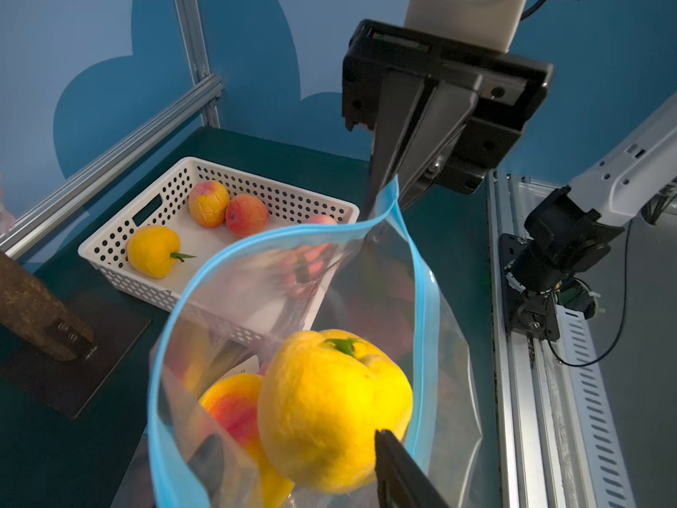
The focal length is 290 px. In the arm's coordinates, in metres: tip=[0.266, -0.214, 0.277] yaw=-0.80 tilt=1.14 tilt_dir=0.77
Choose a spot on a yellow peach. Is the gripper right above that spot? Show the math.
Yellow peach: pixel (333, 408)
Going straight down, the gripper lands at: (300, 443)
Gap right in the image: about 0.012 m
Gap up in the image: about 0.009 m
Image right, in the arm's axes = (cos(yaw), sin(yaw)) = (cos(-0.80), sin(-0.80)) = (0.697, -0.717)
Image up, in the arm's axes = (-sin(yaw), cos(yaw)) = (0.717, 0.697)
Move = gap right * image right + gap up * image up = 0.012 * (0.697, -0.717) + 0.009 * (0.717, 0.697) = (0.015, -0.002) m
Goal = tip + move = (0.266, -0.214) + (0.015, -0.002) = (0.281, -0.216) m
Distance to move = sqrt(0.015^2 + (-0.002)^2) = 0.015 m
Lined up (within 0.02 m)? 0.015 < 0.02, so yes
